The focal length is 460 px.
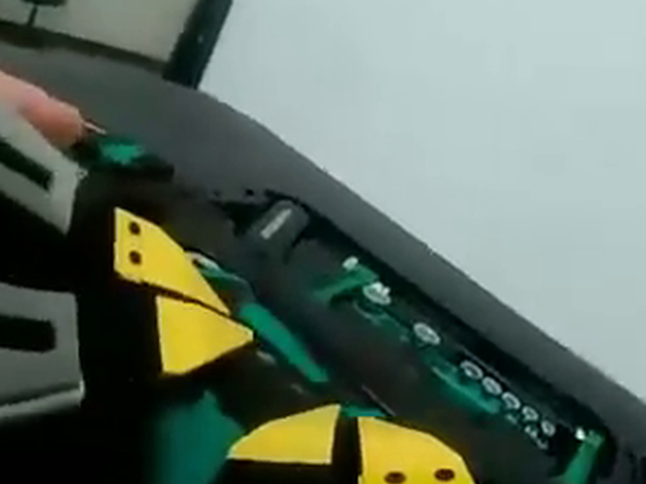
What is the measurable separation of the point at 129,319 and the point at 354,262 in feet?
0.61

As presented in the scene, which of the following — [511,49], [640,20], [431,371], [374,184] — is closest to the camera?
[431,371]

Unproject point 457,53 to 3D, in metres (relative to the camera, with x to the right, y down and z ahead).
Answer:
(0.154, -0.218, 0.487)

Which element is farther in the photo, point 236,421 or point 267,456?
point 236,421

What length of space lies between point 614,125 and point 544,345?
9.10 inches

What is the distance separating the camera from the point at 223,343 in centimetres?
12.4

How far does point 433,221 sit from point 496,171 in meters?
0.09

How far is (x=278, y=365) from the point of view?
159mm

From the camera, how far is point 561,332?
0.43 m

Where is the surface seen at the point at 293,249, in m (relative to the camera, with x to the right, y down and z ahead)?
(-0.017, 0.004, 0.259)

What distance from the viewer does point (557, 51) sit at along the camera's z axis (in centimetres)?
41.5

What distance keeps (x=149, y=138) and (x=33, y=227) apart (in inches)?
12.50

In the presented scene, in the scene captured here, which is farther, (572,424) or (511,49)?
(511,49)

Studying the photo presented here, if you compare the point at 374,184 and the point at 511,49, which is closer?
the point at 511,49

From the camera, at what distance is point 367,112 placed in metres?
0.56

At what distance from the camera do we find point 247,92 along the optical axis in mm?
696

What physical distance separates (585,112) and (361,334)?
36.4 cm

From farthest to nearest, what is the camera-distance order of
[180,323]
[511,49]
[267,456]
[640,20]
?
1. [511,49]
2. [640,20]
3. [180,323]
4. [267,456]

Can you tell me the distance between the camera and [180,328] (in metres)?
0.11

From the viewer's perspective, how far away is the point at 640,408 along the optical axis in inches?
13.34

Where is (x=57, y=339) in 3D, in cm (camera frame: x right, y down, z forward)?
(-5.4, 2.1, 8.2)

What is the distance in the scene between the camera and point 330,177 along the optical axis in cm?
58.7

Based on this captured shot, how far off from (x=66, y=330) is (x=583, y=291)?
18.08 inches
